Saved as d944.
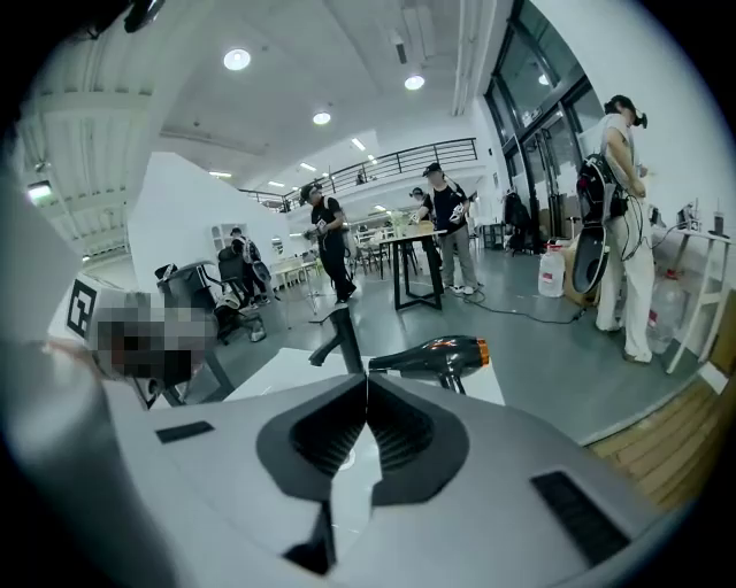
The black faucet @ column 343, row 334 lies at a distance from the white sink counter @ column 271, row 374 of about 0.29 m.
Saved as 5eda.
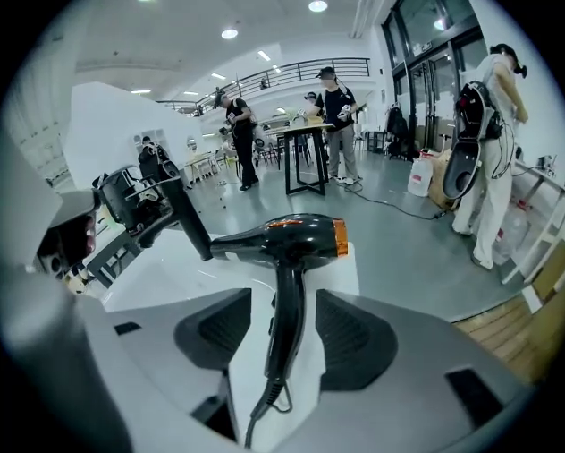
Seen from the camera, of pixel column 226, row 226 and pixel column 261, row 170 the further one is pixel column 261, row 170.
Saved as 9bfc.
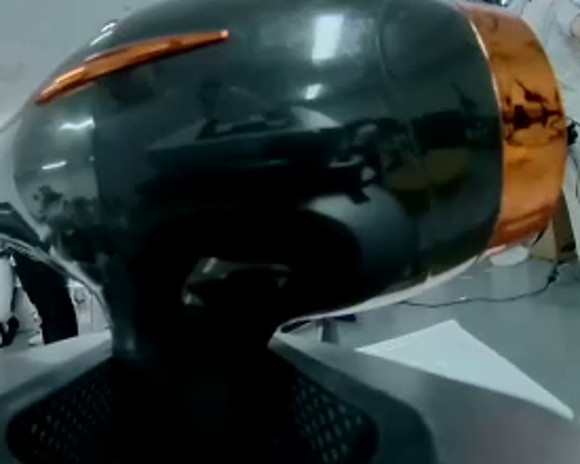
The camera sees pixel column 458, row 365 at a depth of 0.62 m.
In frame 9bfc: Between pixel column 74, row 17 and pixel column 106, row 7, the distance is 0.75 m.
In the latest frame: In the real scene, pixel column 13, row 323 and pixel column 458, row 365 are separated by 2.51 m, point to point.
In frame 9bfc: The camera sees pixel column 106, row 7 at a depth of 4.75 m.
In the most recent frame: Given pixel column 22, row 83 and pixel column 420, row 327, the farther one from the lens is pixel column 22, row 83.
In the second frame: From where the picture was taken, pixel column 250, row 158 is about 2.01 m away.
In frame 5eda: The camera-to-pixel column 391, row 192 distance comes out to 1.37 m.
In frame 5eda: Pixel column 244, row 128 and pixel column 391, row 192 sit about 2.23 m from each other.
